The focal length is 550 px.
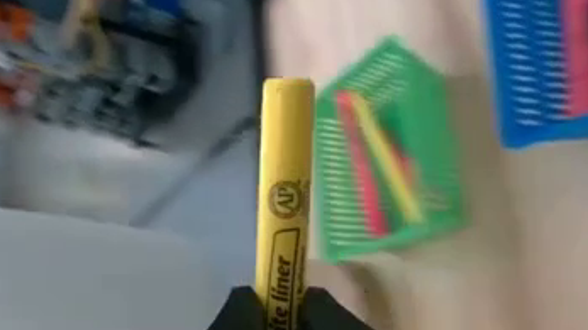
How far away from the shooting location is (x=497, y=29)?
13.83 inches

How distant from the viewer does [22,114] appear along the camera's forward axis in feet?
11.866

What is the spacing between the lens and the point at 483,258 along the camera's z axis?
1.289 feet

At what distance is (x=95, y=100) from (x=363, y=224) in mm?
3357

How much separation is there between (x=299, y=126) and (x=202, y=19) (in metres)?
3.603

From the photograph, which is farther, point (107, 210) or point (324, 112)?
point (107, 210)

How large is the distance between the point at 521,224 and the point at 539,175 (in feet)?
0.110

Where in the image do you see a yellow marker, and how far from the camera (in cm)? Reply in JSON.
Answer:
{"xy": [283, 203], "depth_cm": 10.1}

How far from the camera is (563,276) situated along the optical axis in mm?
344

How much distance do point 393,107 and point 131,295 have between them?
0.908ft

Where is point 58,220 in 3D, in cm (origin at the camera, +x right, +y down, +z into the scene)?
(-15.8, 3.7, 35.0)

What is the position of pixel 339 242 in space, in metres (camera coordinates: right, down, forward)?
(0.037, 0.066, 0.461)

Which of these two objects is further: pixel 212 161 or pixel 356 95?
pixel 212 161

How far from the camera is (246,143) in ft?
9.070

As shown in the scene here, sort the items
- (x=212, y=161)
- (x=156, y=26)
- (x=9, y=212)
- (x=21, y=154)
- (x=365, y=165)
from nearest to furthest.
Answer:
(x=9, y=212) → (x=365, y=165) → (x=212, y=161) → (x=156, y=26) → (x=21, y=154)

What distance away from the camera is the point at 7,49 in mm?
3043

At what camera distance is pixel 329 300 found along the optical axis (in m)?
0.101

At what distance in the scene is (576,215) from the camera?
1.136ft
